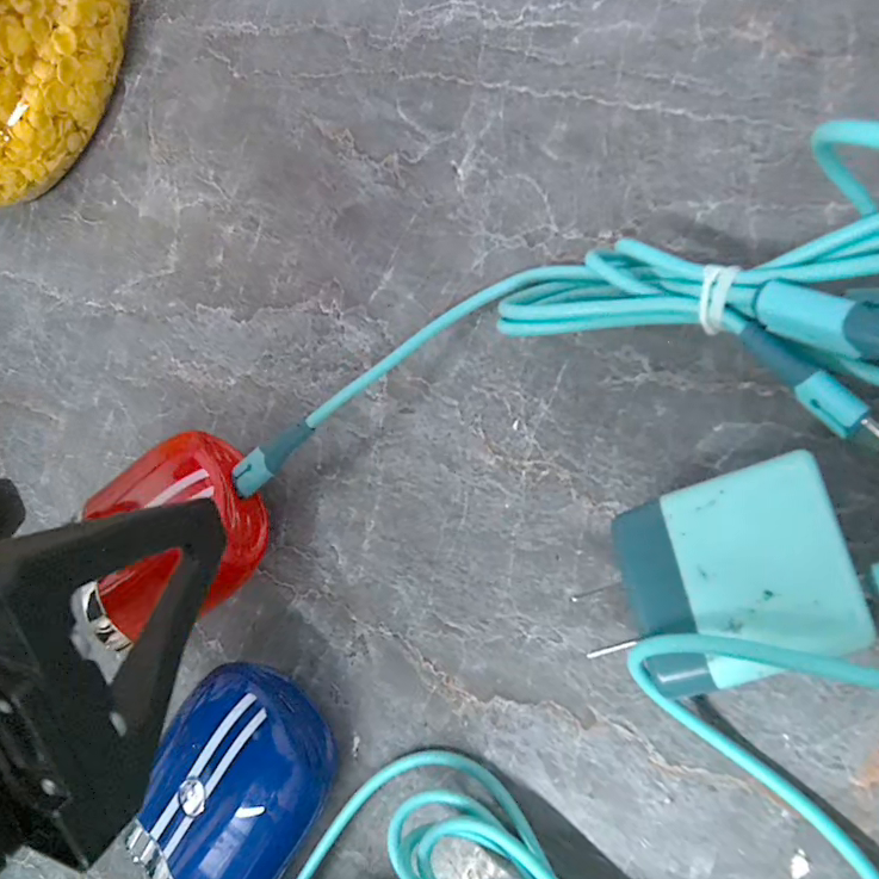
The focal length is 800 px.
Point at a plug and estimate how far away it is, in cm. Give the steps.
Position in the image: (731, 553)
Endpoints: (634, 615), (845, 545)
Size in pixels = sqrt((845 - 634)**2 + (615 - 545)**2) = 222 px
Real size ~ 4.4 cm
Distance from the camera = focal length * real size / size in pixels = 800 * 4.4 / 222 = 15.9 cm
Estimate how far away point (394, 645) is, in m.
0.243
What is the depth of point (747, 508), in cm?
17.0
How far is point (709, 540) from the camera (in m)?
0.173
